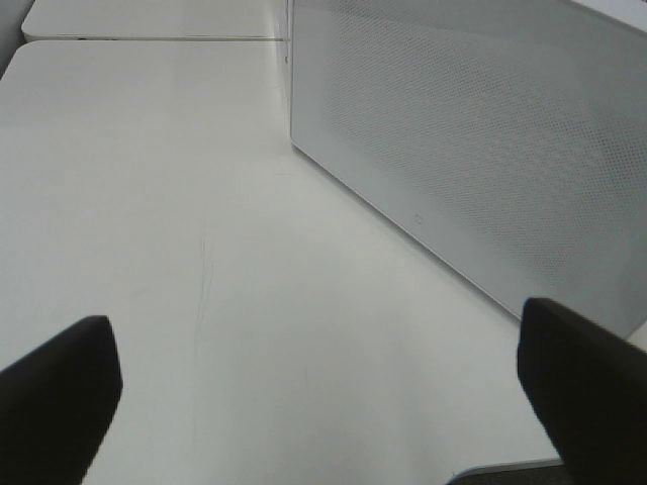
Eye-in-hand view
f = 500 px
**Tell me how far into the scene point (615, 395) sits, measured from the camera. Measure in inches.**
Point (615, 395) sits about 3.4in away.

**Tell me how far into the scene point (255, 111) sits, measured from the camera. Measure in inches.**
Point (255, 111) sits about 23.2in away.

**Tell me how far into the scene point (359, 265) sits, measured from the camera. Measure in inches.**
Point (359, 265) sits about 17.6in away.

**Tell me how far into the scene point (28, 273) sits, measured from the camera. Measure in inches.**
Point (28, 273) sits about 16.7in away.

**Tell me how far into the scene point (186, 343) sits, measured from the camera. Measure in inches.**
Point (186, 343) sits about 15.3in away.

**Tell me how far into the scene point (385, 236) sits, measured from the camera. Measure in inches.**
Point (385, 236) sits about 18.6in away.

